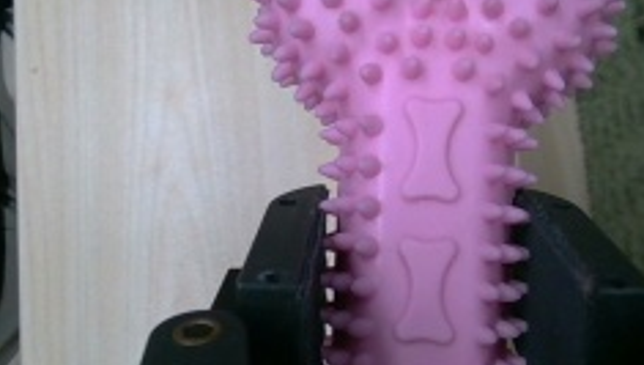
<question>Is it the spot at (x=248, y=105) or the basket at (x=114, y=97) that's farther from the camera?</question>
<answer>Basket not visible.</answer>
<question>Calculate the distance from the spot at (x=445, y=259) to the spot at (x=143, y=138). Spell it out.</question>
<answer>Twenty-one centimetres.</answer>
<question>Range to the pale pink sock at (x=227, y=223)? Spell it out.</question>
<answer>Not in view.</answer>
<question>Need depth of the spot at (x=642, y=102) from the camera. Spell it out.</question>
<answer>Eighteen centimetres.</answer>
